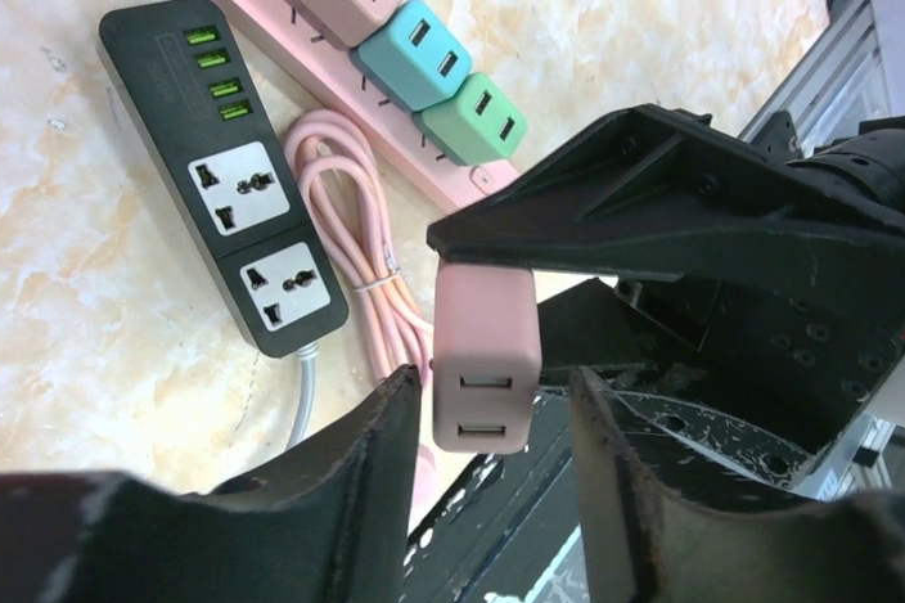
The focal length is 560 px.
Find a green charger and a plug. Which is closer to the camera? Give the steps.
Green charger: pixel (474, 118), depth ≈ 26.4 cm
Plug: pixel (483, 354), depth ≈ 13.0 cm
Depths: 13.0 < 26.4
Closer to the camera: plug
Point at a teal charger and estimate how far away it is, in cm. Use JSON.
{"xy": [412, 53], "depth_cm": 24.1}
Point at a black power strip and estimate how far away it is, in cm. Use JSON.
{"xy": [230, 180], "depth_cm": 24.6}
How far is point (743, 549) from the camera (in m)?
0.047
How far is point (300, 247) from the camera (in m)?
0.268
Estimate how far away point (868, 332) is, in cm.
14.6
